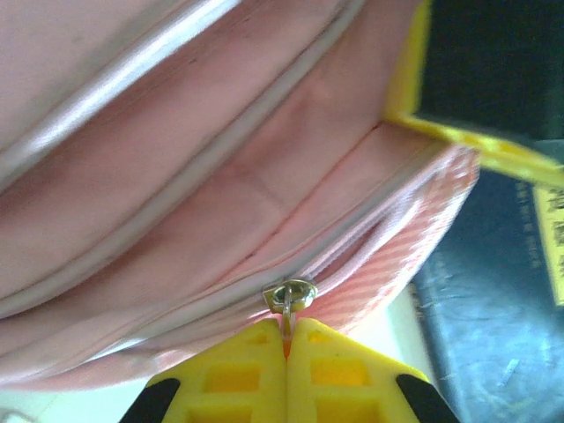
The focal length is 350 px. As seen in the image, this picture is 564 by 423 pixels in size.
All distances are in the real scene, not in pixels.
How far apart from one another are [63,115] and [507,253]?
224 millimetres

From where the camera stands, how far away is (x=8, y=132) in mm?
89

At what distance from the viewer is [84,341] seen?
3.63 inches

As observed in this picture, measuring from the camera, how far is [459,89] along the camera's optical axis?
84 millimetres

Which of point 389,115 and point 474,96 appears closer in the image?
point 474,96

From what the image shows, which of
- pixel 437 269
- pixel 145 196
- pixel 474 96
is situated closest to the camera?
pixel 474 96

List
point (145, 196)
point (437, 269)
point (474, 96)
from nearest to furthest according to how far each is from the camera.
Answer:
point (474, 96)
point (145, 196)
point (437, 269)

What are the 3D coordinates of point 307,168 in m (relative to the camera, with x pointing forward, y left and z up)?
(0.107, -0.008, 0.013)

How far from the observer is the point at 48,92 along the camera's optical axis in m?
0.091

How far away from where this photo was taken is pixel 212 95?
0.350 feet

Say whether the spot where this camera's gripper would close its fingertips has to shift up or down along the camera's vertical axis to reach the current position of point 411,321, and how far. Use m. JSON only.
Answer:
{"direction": "down", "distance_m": 0.029}

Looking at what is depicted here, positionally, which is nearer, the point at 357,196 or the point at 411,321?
the point at 357,196

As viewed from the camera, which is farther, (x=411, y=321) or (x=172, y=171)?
(x=411, y=321)

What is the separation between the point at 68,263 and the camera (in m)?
0.097

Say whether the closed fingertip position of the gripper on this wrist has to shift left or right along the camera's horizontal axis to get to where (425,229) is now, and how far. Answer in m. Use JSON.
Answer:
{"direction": "right", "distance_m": 0.044}

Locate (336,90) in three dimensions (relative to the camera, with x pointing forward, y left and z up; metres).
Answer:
(0.113, -0.018, 0.039)

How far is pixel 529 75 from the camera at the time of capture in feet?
0.242

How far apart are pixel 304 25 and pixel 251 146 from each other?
4.3cm

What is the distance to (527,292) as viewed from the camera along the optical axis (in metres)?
0.207

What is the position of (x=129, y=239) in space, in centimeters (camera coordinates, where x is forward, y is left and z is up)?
(10.0, 4.4, -0.8)

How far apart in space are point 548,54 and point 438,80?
0.022m

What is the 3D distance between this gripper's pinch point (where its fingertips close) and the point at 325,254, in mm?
25

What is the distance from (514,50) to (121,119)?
0.341ft

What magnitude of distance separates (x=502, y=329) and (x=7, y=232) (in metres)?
0.246

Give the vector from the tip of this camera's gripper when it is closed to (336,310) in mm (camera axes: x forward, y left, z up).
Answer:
(10, -15, 5)

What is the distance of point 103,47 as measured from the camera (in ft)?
0.308
